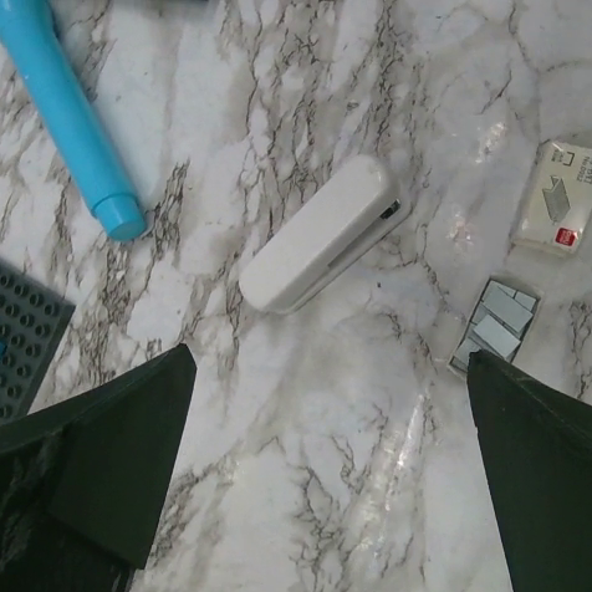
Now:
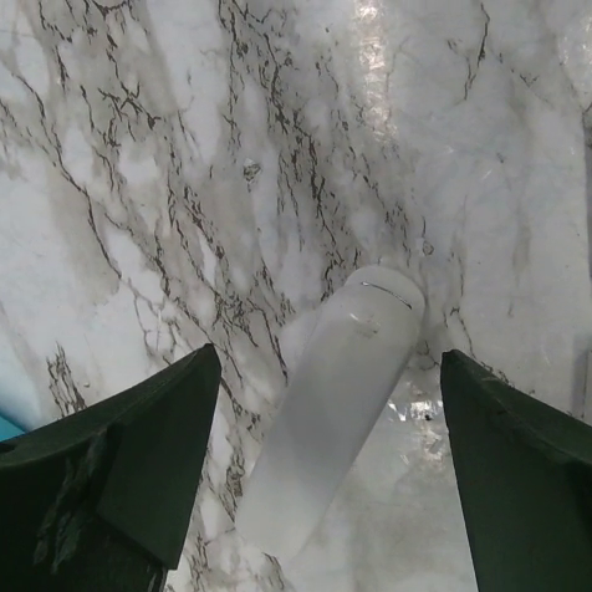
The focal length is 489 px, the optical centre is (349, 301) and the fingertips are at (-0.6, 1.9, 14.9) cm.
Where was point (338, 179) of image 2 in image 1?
[396, 128]
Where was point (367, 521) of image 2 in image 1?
[309, 340]
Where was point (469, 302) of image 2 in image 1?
[434, 223]
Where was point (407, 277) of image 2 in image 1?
[407, 195]
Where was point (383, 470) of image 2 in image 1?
[336, 309]
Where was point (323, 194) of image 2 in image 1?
[384, 133]
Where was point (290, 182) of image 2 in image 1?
[370, 119]
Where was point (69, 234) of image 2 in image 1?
[233, 99]
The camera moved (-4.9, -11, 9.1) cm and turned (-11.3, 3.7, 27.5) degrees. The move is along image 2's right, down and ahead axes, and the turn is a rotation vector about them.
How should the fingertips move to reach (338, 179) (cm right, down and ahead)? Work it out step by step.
In image 1: (396, 128)
Lens distortion: small
Without the rotation = (396, 128) rotated by (11.3, -3.7, -27.5) degrees = (251, 18)
Shift in y = 18 - 179 = -161 px
Pixels from centre = 18 - 301 = -283 px
Depth = (focal length * move down - pixels from centre * move ahead) / shift = (489 * (-11) - (-283) * 9.1) / (-161) = (-5379 - (-2575.3)) / (-161) = -2803.7 / (-161) = 17.4 cm
Right of the camera = (x - centre x) * depth / focal length = (338 - 349) * 17.4 / 489 = -0.4 cm
Down from the camera = (y - centre y) * depth / focal length = (179 - 301) * 17.4 / 489 = -4.3 cm
From the fingertips = (right, down, depth) - fingertips = (-0.4, -4.3, 17.4) - (-0.6, 1.9, 14.9) = (0.2, -6.2, 2.5) cm
Is that point where the fingertips would close? no
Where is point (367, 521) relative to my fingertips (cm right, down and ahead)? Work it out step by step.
In image 1: (309, 340)
Lens distortion: small
Without the rotation = (309, 340) rotated by (11.3, -3.7, -27.5) degrees = (278, 269)
Shift in y = 269 - 521 = -252 px
Pixels from centre = 269 - 301 = -32 px
Depth = (focal length * move down - pixels from centre * move ahead) / shift = (489 * (-11) - (-32) * 9.1) / (-252) = (-5379 - (-291.2)) / (-252) = -5087.8 / (-252) = 20.2 cm
Right of the camera = (x - centre x) * depth / focal length = (367 - 349) * 20.2 / 489 = 0.7 cm
Down from the camera = (y - centre y) * depth / focal length = (521 - 301) * 20.2 / 489 = 9.1 cm
From the fingertips = (right, down, depth) - fingertips = (0.7, 9.1, 20.2) - (-0.6, 1.9, 14.9) = (1.3, 7.2, 5.3) cm
Is that point where the fingertips would close? no
